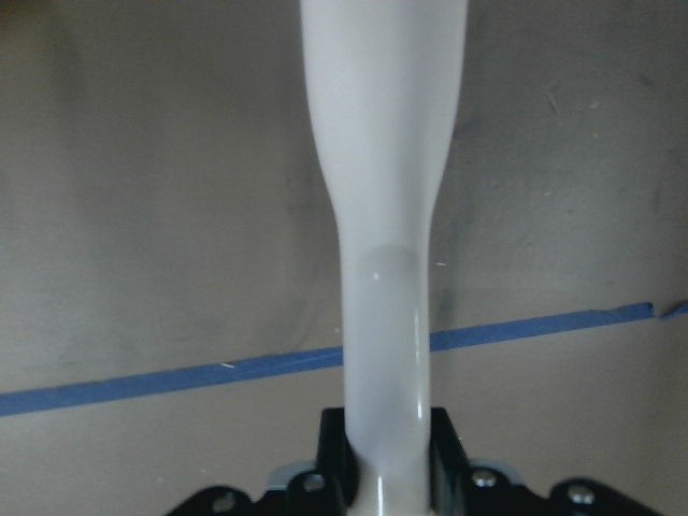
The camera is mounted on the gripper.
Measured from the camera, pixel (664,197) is 24.3 centimeters away.
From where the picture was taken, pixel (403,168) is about 12.3 centimeters away.
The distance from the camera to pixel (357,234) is 12.8 centimeters.
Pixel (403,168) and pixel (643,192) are 17.4 centimeters apart.
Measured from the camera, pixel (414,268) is 12.9 centimeters away.
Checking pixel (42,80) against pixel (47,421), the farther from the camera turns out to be pixel (47,421).
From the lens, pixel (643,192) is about 23.9 centimeters away.
